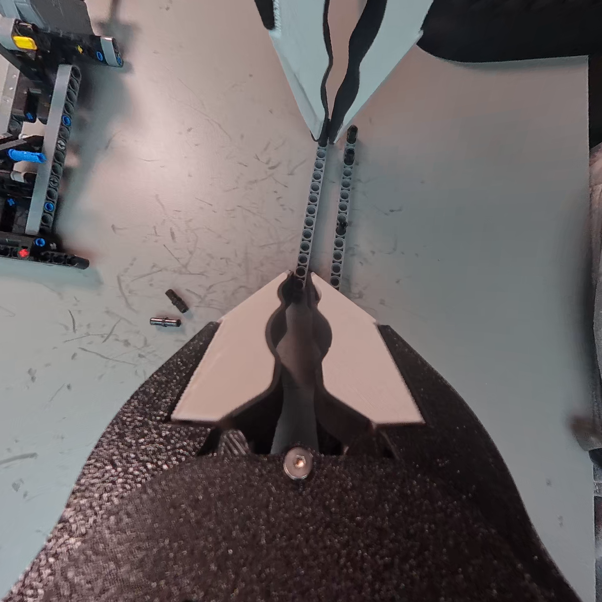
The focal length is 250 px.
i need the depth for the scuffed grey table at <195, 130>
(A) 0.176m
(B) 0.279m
A
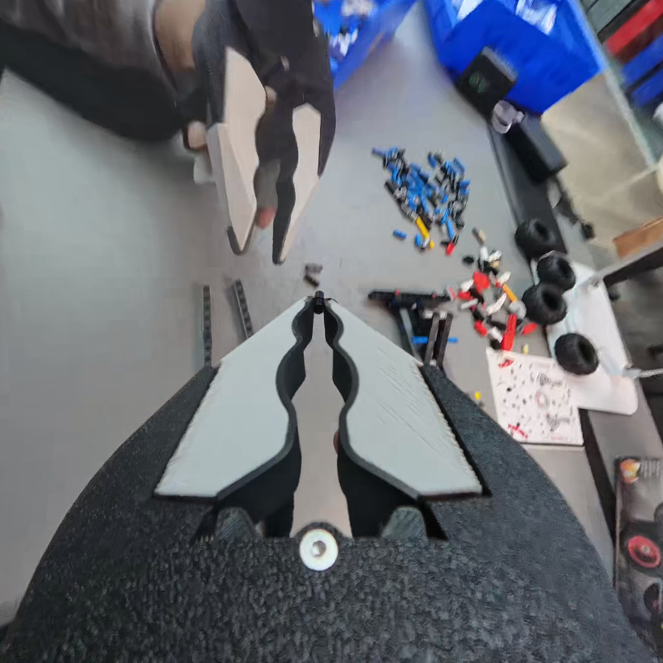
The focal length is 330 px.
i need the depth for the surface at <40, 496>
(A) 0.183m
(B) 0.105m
A
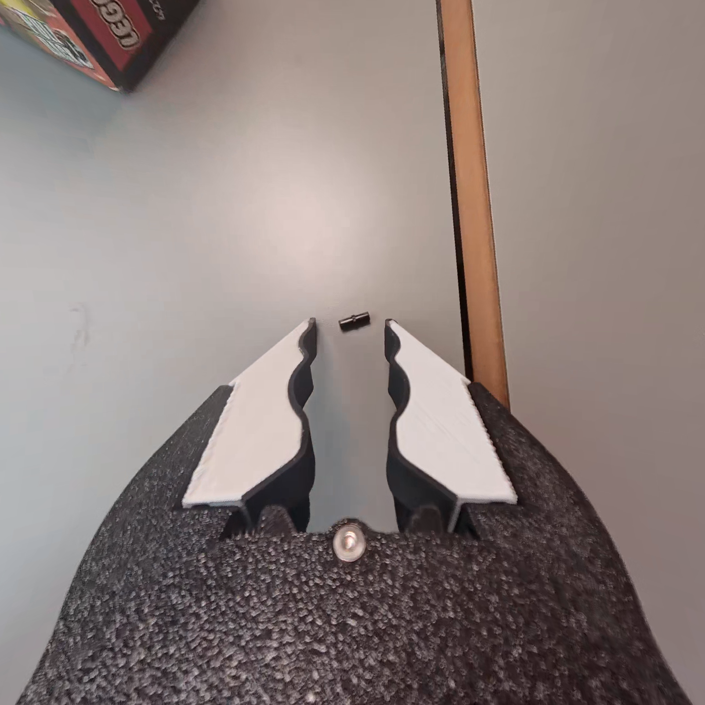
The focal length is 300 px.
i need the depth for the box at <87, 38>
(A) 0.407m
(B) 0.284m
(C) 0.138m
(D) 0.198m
C
